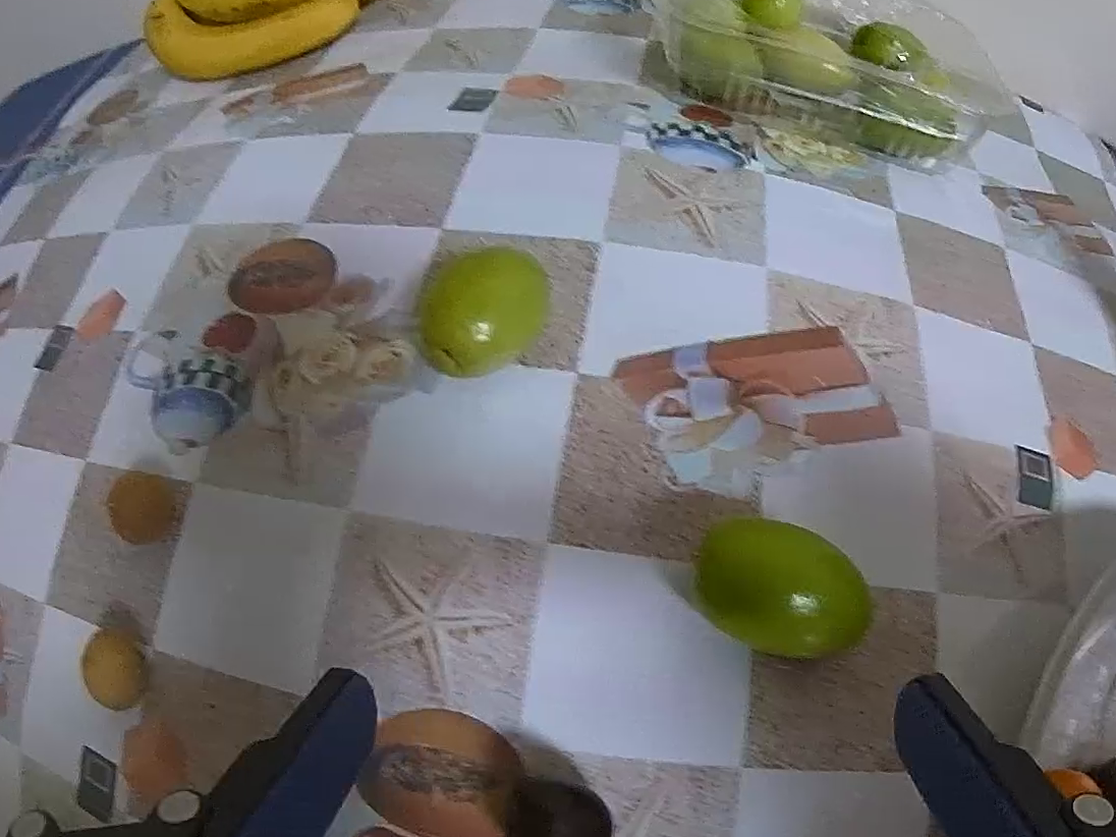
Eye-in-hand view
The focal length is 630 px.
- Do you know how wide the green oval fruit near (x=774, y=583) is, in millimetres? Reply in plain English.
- The breadth of the green oval fruit near (x=774, y=583) is about 36 millimetres.
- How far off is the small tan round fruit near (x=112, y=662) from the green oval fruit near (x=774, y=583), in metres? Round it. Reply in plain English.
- Going straight from the green oval fruit near (x=774, y=583) to the small tan round fruit near (x=112, y=662) covers 0.21 metres.
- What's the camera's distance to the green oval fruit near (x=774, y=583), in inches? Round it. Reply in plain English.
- The distance from the camera to the green oval fruit near (x=774, y=583) is 6 inches.
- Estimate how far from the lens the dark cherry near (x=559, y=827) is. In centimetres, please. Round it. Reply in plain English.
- The camera sees the dark cherry near (x=559, y=827) at a depth of 14 centimetres.
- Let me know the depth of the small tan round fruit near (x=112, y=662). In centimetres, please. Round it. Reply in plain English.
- The estimated depth of the small tan round fruit near (x=112, y=662) from the camera is 14 centimetres.
